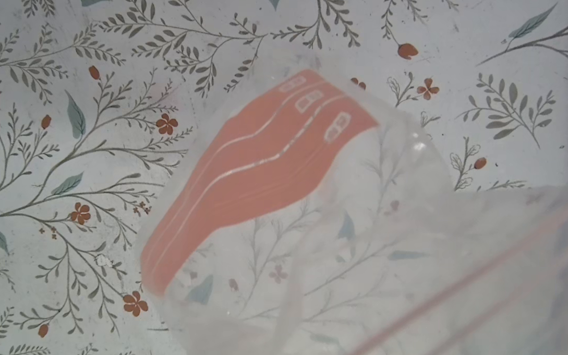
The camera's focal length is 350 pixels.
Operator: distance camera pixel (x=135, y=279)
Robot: 24.0 centimetres
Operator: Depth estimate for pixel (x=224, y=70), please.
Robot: 24.6 centimetres
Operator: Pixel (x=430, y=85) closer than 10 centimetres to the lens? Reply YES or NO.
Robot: NO
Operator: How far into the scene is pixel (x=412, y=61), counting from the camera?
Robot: 25.1 centimetres
